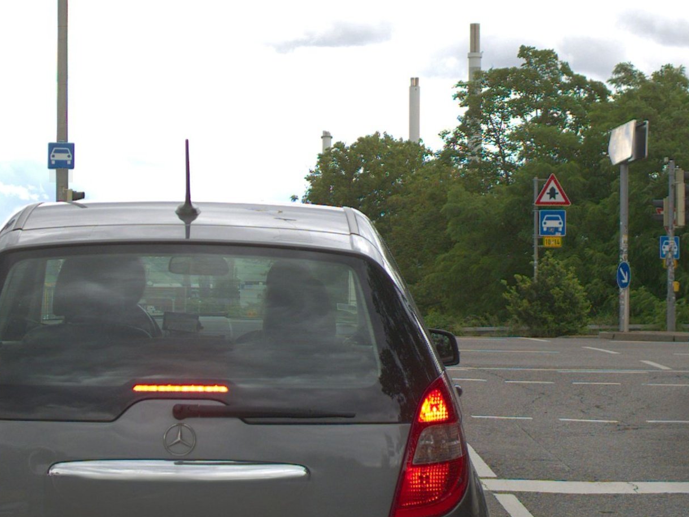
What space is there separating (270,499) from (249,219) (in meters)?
0.85

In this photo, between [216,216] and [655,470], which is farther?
[655,470]

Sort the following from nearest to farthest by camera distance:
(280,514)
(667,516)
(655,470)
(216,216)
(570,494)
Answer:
(280,514), (216,216), (667,516), (570,494), (655,470)

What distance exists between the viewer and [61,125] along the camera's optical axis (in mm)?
43182

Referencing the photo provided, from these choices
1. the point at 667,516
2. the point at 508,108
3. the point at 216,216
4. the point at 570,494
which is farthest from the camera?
the point at 508,108

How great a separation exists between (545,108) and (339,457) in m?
70.5

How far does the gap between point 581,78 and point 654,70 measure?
14.5 meters

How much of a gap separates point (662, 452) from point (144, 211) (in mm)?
8007

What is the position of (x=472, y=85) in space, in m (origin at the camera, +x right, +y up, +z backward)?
(5.07, 6.80, -76.45)

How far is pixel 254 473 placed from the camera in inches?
203

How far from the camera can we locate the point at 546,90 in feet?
252

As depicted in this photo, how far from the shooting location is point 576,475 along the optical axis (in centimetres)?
1218

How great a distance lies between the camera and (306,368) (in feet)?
18.2

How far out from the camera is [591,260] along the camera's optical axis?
55522 mm

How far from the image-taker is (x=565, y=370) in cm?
2130

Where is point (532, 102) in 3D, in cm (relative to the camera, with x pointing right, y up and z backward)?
(703, 580, -7272)

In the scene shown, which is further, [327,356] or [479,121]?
[479,121]

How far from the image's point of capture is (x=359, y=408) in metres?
5.18

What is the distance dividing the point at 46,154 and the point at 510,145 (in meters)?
34.5

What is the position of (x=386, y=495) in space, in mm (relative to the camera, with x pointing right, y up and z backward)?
(109, -619, -5115)

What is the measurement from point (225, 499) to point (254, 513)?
4.4 inches

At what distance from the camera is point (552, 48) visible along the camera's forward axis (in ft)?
248

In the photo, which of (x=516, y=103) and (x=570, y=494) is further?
(x=516, y=103)
